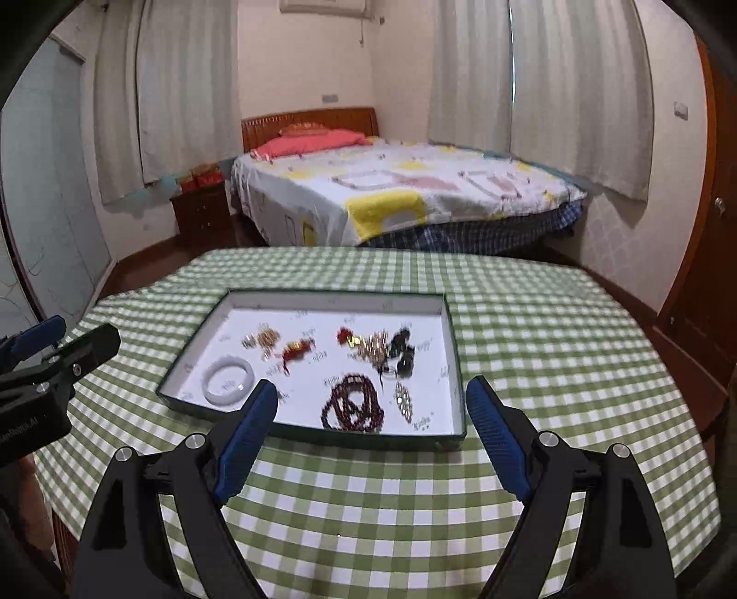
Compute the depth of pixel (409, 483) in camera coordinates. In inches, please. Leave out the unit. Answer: 8.2
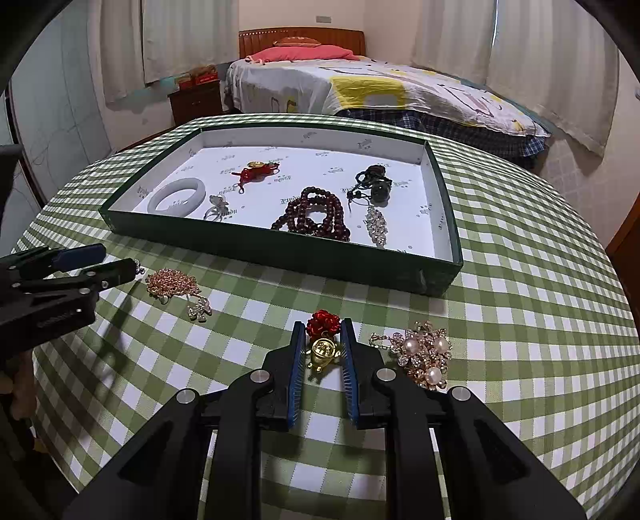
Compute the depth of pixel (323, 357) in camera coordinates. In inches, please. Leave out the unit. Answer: 4.6
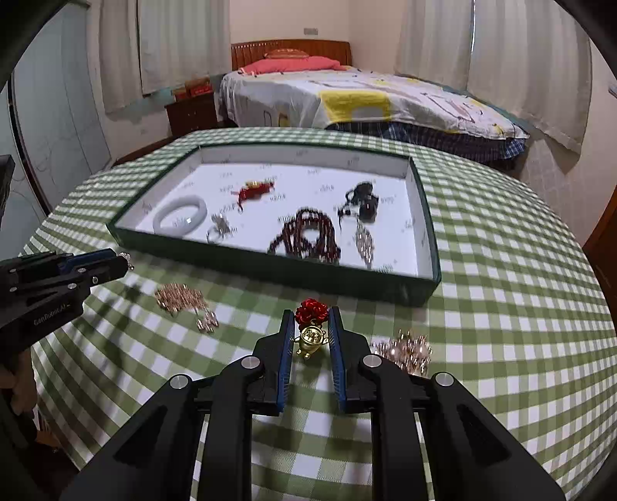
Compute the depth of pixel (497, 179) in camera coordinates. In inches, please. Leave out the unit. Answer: 14.1
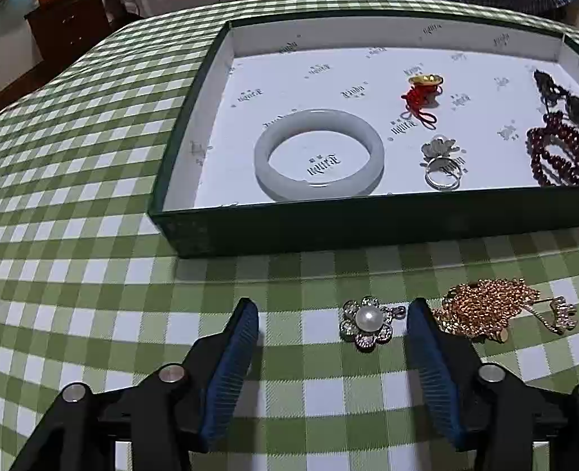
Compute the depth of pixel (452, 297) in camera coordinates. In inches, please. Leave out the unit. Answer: 5.1
